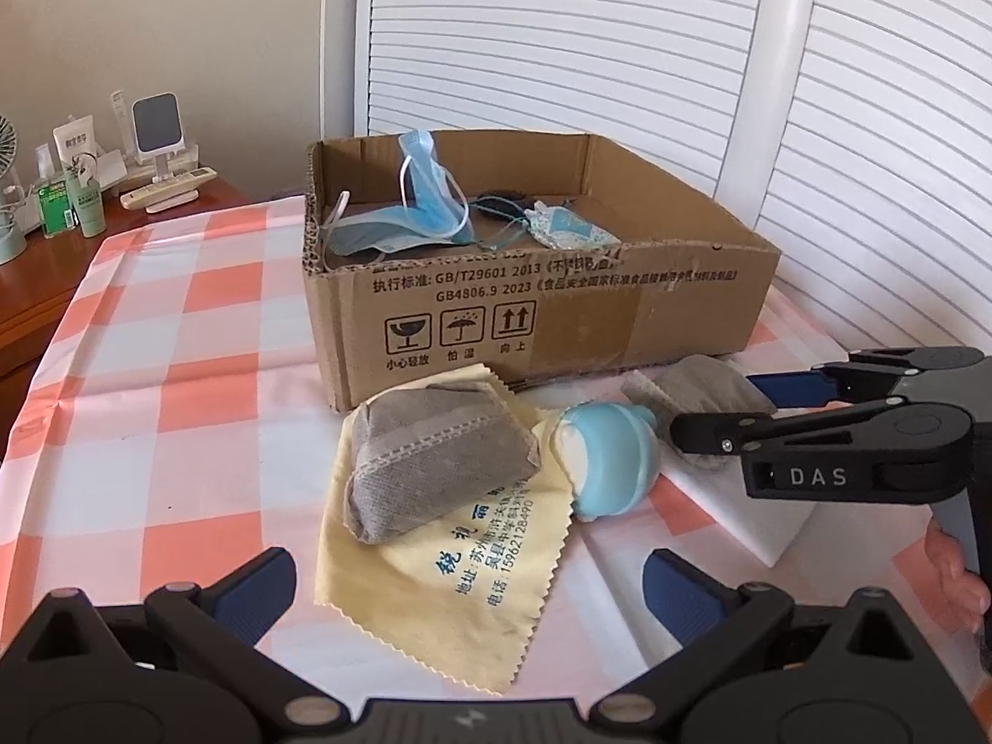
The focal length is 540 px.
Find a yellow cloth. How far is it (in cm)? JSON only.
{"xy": [454, 594], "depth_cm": 19.3}
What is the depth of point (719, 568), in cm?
20.4
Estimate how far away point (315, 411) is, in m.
0.257
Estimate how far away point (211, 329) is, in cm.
30.2
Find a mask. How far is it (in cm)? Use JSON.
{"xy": [438, 217], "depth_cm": 33.9}
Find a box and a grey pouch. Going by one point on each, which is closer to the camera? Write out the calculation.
Box: pixel (685, 282), depth ≈ 25.3 cm
Grey pouch: pixel (433, 447), depth ≈ 21.3 cm
Depths: 21.3 < 25.3
Closer to the camera: grey pouch
